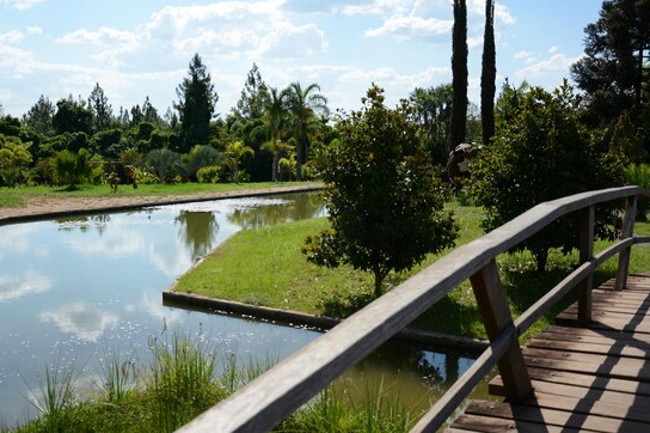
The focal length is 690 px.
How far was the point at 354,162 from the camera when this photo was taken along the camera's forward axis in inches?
405

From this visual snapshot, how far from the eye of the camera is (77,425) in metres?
5.38

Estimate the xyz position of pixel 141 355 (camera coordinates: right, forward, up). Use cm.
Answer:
(-223, 839, -170)

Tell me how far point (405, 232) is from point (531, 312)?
651 cm

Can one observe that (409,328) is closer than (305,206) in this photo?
Yes

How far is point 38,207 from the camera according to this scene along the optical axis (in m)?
24.4

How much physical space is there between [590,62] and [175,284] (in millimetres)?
24764

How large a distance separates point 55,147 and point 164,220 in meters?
31.9

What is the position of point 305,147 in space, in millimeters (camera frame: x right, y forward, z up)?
(-1425, 49999, 4951)

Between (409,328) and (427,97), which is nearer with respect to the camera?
(409,328)

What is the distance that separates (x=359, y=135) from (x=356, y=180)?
662 mm

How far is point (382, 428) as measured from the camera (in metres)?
5.16

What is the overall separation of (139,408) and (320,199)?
222 inches

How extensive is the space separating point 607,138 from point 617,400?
2815cm

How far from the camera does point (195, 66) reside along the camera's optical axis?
6122cm

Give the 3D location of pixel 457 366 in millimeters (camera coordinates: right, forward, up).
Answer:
(1581, 8323, -1796)

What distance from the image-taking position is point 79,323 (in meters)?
9.94

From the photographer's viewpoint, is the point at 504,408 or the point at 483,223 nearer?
the point at 504,408

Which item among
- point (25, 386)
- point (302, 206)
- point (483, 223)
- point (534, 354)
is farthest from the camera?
point (302, 206)

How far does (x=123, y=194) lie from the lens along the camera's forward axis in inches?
1173

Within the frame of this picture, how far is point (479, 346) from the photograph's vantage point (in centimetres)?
860

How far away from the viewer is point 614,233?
37.5ft

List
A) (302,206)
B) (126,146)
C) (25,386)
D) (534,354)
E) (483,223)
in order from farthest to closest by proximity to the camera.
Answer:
(126,146) → (302,206) → (483,223) → (25,386) → (534,354)
